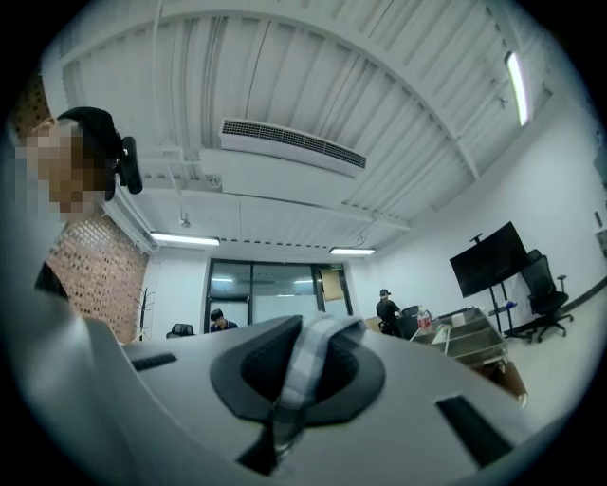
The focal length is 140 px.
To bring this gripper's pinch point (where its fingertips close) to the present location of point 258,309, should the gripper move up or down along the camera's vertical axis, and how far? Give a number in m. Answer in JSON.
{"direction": "down", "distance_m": 1.488}

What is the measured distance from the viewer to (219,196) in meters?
1.670

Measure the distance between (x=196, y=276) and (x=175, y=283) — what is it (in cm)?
47.7

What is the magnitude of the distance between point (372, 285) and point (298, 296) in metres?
2.146

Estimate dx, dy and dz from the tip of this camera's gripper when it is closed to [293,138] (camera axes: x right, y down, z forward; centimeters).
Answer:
(-7.0, -95.7, 98.3)

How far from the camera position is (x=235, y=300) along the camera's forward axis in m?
2.889

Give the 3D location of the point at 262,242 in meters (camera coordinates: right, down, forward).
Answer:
(-0.928, 0.022, 3.235)

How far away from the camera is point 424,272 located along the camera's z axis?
2617mm

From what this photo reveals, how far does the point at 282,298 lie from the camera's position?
3.281 meters

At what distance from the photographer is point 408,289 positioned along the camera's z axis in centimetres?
292.5

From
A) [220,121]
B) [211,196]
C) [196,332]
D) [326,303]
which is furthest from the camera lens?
[326,303]

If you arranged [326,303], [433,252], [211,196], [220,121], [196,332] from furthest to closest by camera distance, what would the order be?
1. [326,303]
2. [433,252]
3. [196,332]
4. [211,196]
5. [220,121]

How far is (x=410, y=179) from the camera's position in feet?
6.345

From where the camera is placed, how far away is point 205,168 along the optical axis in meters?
1.134

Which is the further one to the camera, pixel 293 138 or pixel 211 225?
pixel 211 225

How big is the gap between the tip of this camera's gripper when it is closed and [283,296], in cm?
348.1

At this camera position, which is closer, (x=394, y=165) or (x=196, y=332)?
(x=394, y=165)

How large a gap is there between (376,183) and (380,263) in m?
2.625

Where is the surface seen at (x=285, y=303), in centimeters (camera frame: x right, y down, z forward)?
(-39.3, 147.9, 325.5)

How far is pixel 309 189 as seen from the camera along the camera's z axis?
158.9 centimetres

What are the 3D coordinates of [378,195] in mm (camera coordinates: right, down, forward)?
(1316, -801, 2227)

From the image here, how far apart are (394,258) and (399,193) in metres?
1.934

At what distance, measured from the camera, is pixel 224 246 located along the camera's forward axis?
295.5cm

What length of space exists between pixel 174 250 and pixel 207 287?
1.125 metres

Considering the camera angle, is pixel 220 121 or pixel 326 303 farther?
pixel 326 303

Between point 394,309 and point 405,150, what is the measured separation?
2895 millimetres

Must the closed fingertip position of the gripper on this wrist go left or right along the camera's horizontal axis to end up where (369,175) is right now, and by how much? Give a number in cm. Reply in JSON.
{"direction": "right", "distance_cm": 97.7}
